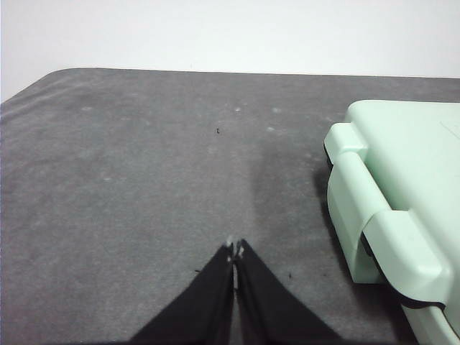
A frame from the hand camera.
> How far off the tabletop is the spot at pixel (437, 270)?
7.8 cm.
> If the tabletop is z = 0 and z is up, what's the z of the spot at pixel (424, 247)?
7.9 cm.
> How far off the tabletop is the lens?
20.8 cm.
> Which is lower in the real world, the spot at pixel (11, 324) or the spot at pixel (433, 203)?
The spot at pixel (11, 324).
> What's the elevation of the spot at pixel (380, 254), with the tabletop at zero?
6.4 cm.
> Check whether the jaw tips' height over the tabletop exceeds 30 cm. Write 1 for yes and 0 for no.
0.
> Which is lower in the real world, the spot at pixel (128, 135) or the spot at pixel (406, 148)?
The spot at pixel (128, 135).
